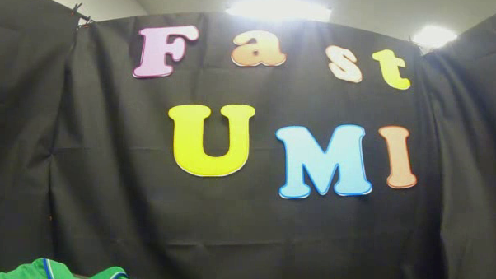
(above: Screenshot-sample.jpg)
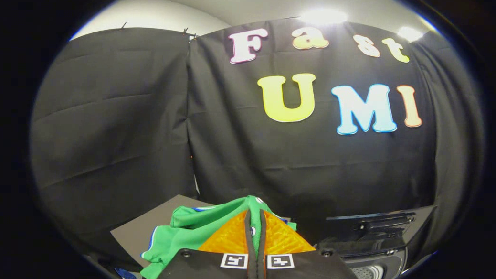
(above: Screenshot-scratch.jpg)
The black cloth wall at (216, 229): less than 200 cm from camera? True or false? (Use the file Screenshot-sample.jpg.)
true
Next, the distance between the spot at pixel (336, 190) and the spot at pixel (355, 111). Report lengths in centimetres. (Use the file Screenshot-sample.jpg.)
My estimate is 40.8 cm.
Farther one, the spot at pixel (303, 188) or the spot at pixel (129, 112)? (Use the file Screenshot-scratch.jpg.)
The spot at pixel (303, 188).
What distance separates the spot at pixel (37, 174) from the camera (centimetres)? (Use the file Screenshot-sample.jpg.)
Approximately 74.0 cm.
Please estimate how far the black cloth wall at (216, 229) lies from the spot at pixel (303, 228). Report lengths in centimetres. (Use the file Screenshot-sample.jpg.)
Around 31.8 cm.
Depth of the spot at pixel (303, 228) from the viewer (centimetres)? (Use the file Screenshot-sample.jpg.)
91.0 cm.
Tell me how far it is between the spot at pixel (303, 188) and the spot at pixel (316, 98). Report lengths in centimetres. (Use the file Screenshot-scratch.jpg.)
It's about 58.6 cm.
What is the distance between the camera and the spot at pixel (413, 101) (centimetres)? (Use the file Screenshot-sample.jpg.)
Roughly 116.8 cm.
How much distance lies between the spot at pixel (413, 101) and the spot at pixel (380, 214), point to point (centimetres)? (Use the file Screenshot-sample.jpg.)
Roughly 68.2 cm.
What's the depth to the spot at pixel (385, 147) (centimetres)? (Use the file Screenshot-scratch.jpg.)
Estimated at 61.7 cm.
